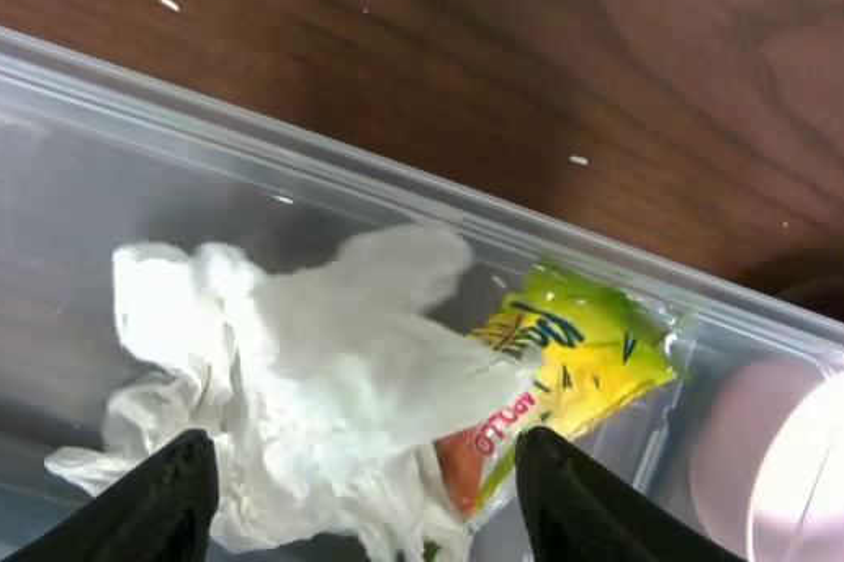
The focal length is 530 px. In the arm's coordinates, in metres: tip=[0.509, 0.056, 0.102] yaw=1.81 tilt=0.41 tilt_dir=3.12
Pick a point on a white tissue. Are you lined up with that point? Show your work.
White tissue: at (323, 381)
Going straight down, the gripper lands at: (338, 378)
Gap right in the image ≈ -0.004 m
Gap up in the image ≈ -0.001 m
Image right, in the arm's axes = (cos(yaw), sin(yaw)) = (cos(1.81), sin(1.81)) = (-0.237, 0.972)
Image up, in the arm's axes = (-sin(yaw), cos(yaw)) = (-0.972, -0.237)
Move = gap right × image right + gap up × image up = -0.004 × (-0.237, 0.972) + (-0.001) × (-0.972, -0.237) = (0.002, -0.004) m
Target = tip + move = (0.509, 0.056) + (0.002, -0.004) = (0.511, 0.052) m
Length of the move = √(0.002² + (-0.004)²) = 0.004 m
Lined up (within 0.02 m)? 0.004 < 0.02, so yes
